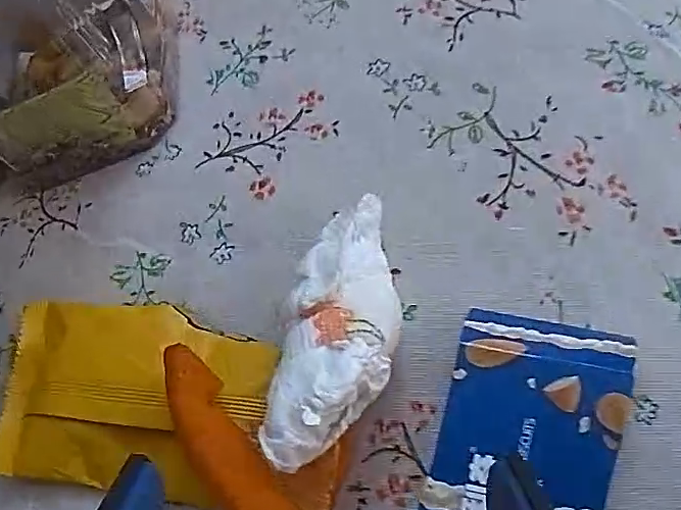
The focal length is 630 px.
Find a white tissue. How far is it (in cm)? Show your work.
Position in the image: (331, 374)
Opposite edges: (292, 324), (394, 349)
Span in the image = sqrt((394 - 292)^2 + (349 - 324)^2) = 105 px
Actual span: about 3.2 cm
Depth = focal length * actual span / span in the image = 630 * 3.2 / 105 = 19.2 cm
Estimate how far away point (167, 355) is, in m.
0.206
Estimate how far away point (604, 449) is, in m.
0.167
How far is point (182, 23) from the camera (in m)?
0.300
